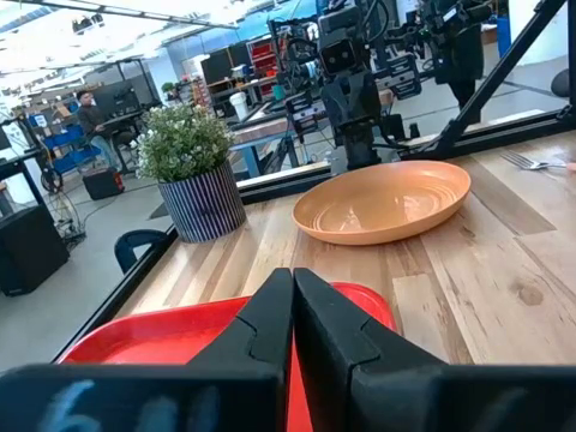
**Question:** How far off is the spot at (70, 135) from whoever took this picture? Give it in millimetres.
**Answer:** 4709 mm

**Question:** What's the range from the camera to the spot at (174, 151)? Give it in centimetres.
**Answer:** 60.6 cm

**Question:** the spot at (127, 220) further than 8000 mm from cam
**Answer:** No

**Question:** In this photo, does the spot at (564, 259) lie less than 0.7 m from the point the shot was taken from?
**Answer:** Yes

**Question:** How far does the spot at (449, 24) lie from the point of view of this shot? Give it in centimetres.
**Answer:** 157.0 cm

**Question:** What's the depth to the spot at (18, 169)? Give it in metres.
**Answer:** 3.419 m

